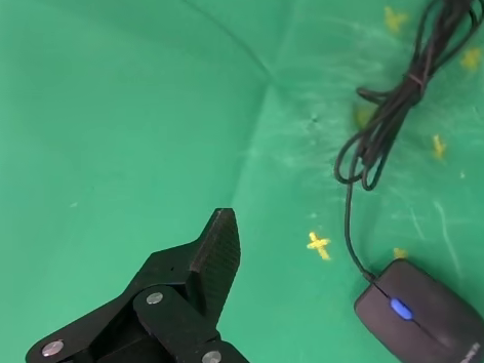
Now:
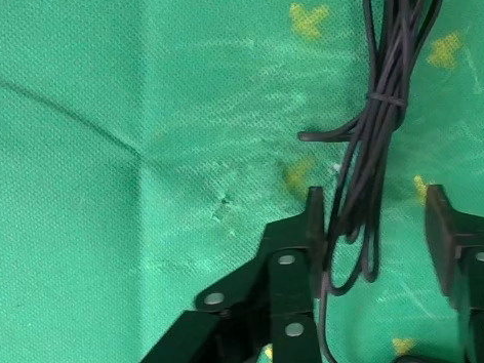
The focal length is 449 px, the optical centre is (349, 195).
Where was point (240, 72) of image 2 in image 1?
[345, 41]
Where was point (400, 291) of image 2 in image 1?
[407, 214]
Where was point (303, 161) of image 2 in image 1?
[369, 107]
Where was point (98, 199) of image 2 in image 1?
[237, 100]
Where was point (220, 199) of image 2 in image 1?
[312, 118]
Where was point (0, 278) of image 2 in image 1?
[161, 136]
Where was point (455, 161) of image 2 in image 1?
[462, 132]
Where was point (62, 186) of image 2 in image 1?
[218, 85]
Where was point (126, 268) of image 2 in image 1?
[240, 150]
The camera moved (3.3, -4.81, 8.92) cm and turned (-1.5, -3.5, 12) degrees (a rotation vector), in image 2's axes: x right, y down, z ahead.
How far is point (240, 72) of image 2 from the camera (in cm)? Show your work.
In image 1: (345, 41)
Lens distortion: small
Corrected for the turn = (345, 41) rotated by (1.5, 3.5, -12) degrees = (339, 29)
Disparity in x = 339 − 240 = 99 px
Pixels from centre = 339 − 349 = -10 px
Depth = (focal length × move right − pixels from centre × move ahead) ÷ disparity = (449 × 3.3 − (-10) × 8.92) ÷ 99 = (1481.7 − (-89.2)) ÷ 99 = 1570.9 ÷ 99 = 15.9 cm
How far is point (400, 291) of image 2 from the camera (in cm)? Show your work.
In image 1: (407, 214)
Lens distortion: small
Corrected for the turn = (407, 214) rotated by (1.5, 3.5, -12) degrees = (436, 187)
Disparity in y = 187 − 291 = -104 px
Pixels from centre = 187 − 195 = -8 px
Depth = (focal length × move down − pixels from centre × move ahead) ÷ disparity = (449 × (-4.81) − (-8) × 8.92) ÷ (-104) = (-2159.69 − (-71.36)) ÷ (-104) = -2088.33 ÷ (-104) = 20.1 cm
